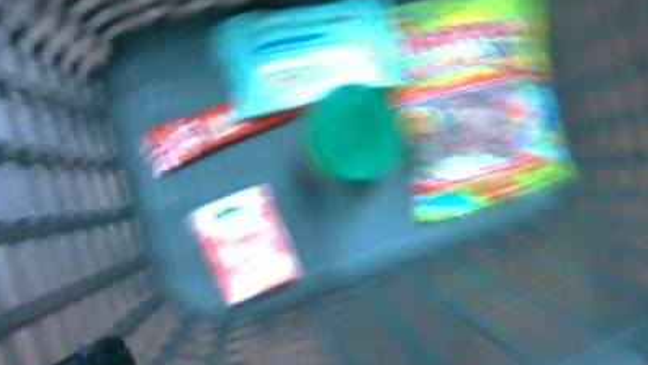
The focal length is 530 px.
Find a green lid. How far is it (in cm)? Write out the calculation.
Position in the image: (352, 128)
Endpoints: (352, 85), (352, 180)
Size in the image = 180 − 85 = 95 px
True size ≈ 6.3 cm
Distance from the camera = focal length × true size ÷ size in the image = 530 × 6.3 ÷ 95 = 35.1 cm
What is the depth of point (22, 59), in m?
0.277
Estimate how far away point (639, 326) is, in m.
0.220
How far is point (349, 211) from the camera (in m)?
0.426
